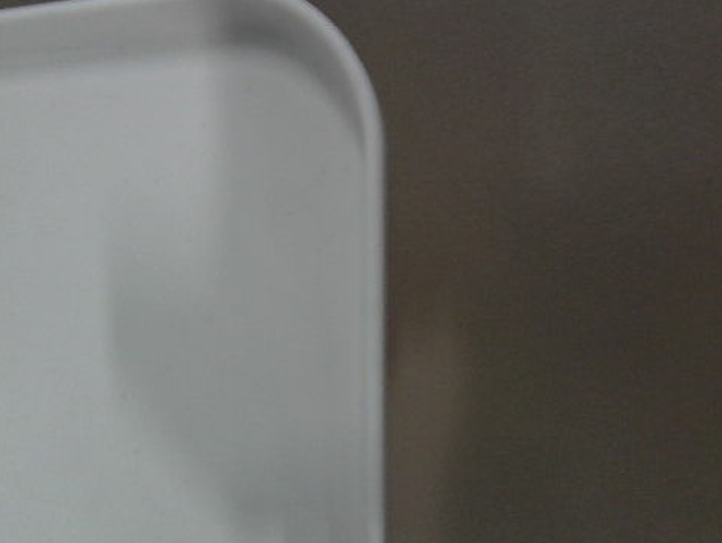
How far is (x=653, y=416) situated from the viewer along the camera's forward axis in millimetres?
220

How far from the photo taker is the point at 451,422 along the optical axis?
239 mm

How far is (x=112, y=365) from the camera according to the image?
0.631 feet

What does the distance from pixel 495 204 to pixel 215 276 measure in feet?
0.296

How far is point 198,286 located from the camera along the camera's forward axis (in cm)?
19.2

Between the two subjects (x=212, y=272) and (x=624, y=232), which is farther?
(x=624, y=232)

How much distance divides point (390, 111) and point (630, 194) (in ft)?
0.251

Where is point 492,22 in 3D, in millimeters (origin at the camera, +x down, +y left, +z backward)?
(-75, -39, -215)

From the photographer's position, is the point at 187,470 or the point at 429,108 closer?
the point at 187,470

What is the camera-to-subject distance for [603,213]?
8.47 inches

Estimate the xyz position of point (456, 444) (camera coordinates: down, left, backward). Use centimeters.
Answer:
(5.8, -3.2, -24.0)

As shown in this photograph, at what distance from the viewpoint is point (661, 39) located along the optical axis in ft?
0.665

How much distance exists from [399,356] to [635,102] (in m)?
0.106

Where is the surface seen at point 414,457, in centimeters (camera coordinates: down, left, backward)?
(6.4, -1.8, -24.5)

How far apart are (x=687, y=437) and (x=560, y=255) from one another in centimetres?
6.6

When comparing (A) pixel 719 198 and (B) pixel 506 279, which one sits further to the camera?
(B) pixel 506 279

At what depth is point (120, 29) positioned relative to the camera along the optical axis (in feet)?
0.684

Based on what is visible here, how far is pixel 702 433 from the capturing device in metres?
0.217

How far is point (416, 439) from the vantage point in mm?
244

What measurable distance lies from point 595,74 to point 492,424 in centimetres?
11.3

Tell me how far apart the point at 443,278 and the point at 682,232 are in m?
0.070
